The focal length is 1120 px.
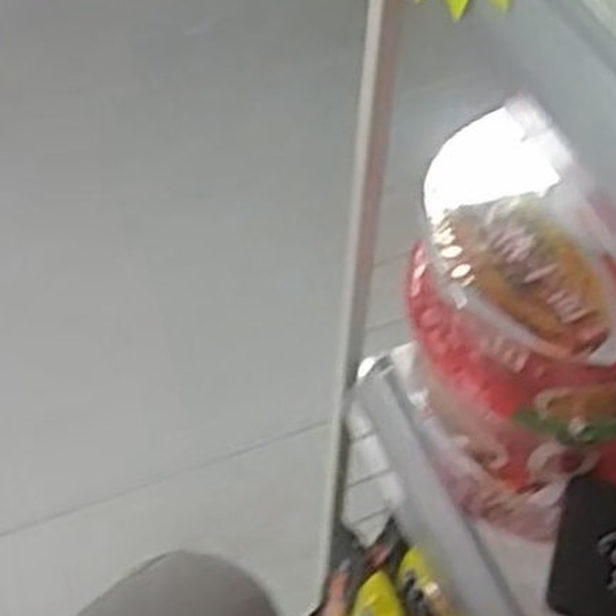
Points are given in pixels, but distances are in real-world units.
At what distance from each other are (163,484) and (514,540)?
65.3 centimetres

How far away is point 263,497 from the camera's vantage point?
1.232 meters

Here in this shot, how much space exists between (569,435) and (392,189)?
17.5 centimetres

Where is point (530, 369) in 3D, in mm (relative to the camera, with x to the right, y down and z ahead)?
(101, 28, 509)

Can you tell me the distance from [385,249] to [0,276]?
0.962 metres

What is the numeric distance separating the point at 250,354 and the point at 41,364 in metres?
0.260

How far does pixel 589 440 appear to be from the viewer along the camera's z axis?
0.537 m

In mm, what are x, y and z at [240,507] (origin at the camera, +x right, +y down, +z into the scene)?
(-70, 210, 1232)

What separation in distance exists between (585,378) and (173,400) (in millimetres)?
910

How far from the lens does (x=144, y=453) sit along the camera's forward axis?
1.319m

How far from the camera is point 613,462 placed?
598 millimetres

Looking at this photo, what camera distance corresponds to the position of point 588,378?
1.651ft

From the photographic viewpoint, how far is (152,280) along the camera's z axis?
148.9cm

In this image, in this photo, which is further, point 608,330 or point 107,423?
point 107,423

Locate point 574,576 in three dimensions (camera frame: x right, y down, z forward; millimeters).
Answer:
(130, 130, 554)

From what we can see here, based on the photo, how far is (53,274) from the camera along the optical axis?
1.541 metres

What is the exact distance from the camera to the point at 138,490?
1.233 m

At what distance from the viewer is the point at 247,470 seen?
1.250 meters

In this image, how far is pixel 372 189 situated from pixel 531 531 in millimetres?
211
